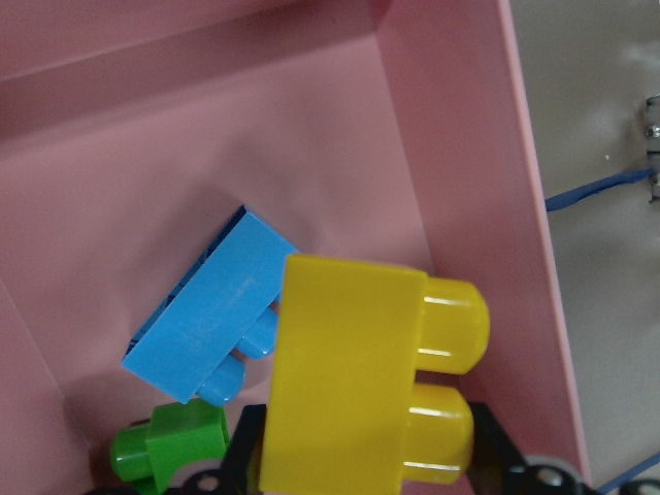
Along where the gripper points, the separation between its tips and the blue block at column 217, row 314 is 2.9 in.
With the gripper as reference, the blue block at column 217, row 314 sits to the left.
